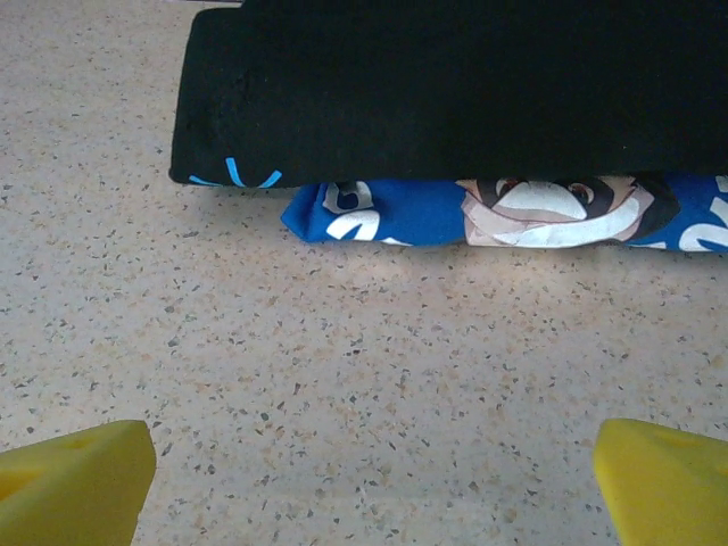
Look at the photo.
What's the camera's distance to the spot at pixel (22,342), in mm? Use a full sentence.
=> The z-distance from the camera to the spot at pixel (22,342) is 177mm.
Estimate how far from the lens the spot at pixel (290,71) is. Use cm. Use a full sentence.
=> The distance from the camera to the spot at pixel (290,71) is 17.7cm.
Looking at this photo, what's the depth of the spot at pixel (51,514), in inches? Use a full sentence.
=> In this image, the depth of the spot at pixel (51,514) is roughly 2.6in.
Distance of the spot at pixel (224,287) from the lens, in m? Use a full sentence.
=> Looking through the camera, the spot at pixel (224,287) is about 0.198m away.
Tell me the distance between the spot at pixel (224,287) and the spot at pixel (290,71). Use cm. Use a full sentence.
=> A straight line from the spot at pixel (224,287) to the spot at pixel (290,71) would be 9.5cm long.
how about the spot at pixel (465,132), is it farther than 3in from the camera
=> yes
